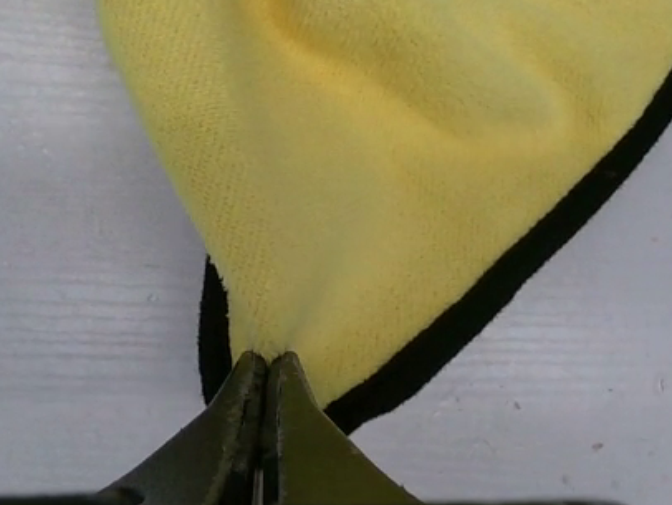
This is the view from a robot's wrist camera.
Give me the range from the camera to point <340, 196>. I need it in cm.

17.8 centimeters

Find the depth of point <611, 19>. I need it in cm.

18.7 centimeters

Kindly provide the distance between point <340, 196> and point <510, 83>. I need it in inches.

2.2 inches

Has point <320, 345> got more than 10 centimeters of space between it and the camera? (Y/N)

Y

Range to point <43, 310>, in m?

0.187 meters

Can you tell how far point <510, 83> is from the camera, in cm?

17.9 centimeters

